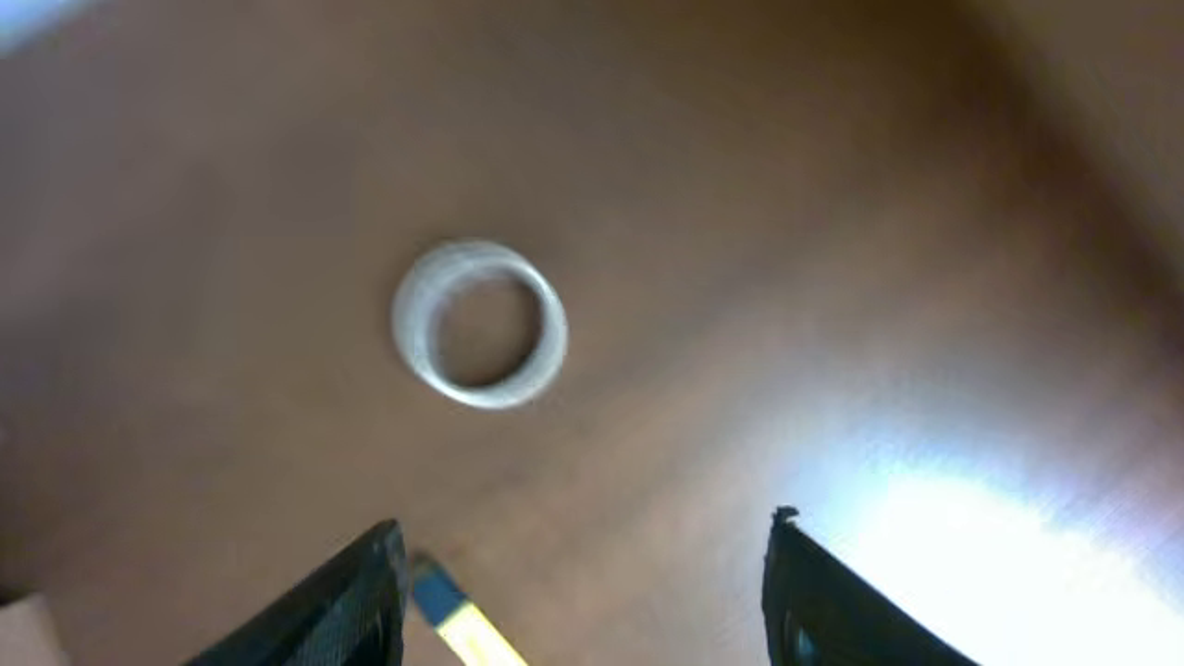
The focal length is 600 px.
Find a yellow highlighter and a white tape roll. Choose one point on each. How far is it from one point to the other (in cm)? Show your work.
Yellow highlighter: pixel (457, 620), depth ≈ 35.7 cm
White tape roll: pixel (463, 261), depth ≈ 38.0 cm
Offset across the image ≈ 21.7 cm
Depth offset = 38.0 - 35.7 = 2.3 cm
Straight-line distance = sqrt(offset across the image^2 + depth offset^2) = sqrt(21.7^2 + 2.3^2) = 21.8 cm
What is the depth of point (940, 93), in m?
0.408
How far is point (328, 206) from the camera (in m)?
0.379
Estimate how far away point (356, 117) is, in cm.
38.4
